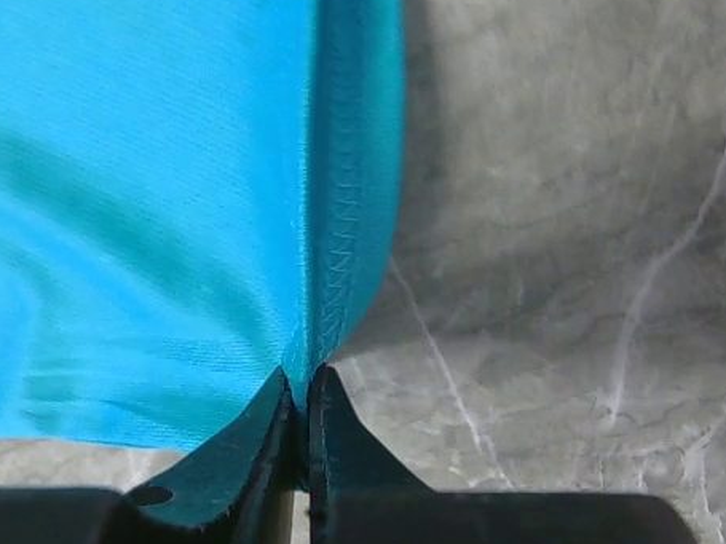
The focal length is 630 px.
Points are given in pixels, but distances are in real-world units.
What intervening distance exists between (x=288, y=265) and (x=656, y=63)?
9.1 centimetres

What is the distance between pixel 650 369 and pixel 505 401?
3.6 cm

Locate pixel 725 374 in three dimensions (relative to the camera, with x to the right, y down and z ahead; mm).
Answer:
(85, 24, 150)

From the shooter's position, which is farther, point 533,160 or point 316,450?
point 533,160

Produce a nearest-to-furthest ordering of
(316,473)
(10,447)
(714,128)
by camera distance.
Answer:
(316,473)
(714,128)
(10,447)

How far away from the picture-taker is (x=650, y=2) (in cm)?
12.6

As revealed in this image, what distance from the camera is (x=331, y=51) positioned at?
13.6cm

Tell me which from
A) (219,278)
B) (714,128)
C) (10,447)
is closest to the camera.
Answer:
(714,128)

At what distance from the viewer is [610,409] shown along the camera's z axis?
160mm

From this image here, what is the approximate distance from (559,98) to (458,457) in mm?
98

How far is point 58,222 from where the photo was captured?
165 mm

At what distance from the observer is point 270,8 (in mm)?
136

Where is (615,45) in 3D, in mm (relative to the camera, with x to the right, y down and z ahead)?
(50, -45, 130)

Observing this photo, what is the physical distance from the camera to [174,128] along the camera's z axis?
0.151 meters

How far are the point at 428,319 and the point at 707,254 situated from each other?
64 mm

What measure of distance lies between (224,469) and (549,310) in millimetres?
97

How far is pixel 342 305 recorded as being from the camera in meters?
0.155

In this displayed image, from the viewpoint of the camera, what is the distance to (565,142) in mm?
139

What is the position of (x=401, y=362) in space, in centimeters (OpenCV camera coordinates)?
(1.0, 2.4, 16.7)

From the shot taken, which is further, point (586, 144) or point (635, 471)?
point (635, 471)

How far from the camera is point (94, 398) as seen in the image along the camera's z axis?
18.7 cm

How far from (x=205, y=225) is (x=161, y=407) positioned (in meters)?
0.061

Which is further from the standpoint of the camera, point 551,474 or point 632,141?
point 551,474
